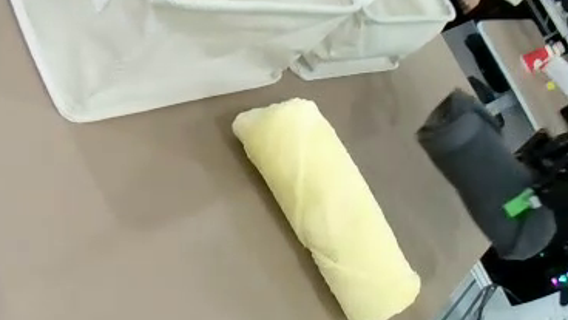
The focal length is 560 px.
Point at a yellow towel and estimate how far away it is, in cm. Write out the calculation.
Pixel: (327, 203)
Edge pixels: (268, 107), (395, 312)
Size in pixels = √((395 - 268)² + (312 - 107)²) = 241 px
Real size ≈ 21.1 cm
Depth = focal length · real size / size in pixels = 560 · 21.1 / 241 = 49.0 cm
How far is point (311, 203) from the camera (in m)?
0.484
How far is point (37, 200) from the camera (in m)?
0.338
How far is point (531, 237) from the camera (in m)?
0.637
